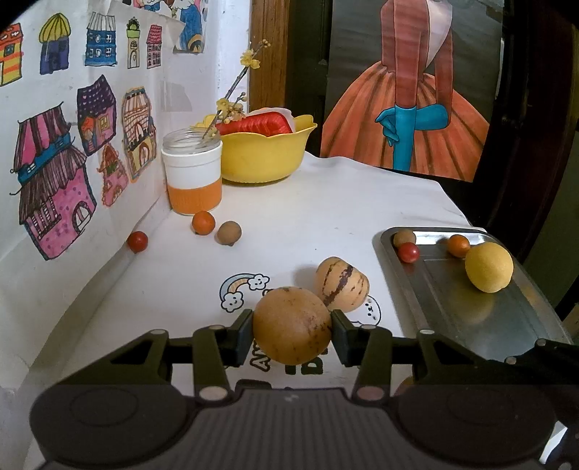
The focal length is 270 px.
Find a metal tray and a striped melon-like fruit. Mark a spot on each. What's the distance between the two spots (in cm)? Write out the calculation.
Metal tray: pixel (499, 325), depth ~ 21.5 cm
Striped melon-like fruit: pixel (342, 287), depth ~ 20.9 cm
Gap across the image ~ 18.8 cm
Depth gap = 21.5 - 20.9 = 0.6 cm
Distance = sqrt(gap across the image**2 + depth gap**2) = sqrt(18.8**2 + 0.6**2) = 18.8 cm
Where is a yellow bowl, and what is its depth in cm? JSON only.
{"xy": [252, 157], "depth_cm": 37.8}
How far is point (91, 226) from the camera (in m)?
0.191
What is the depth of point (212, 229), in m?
0.321
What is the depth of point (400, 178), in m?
0.518
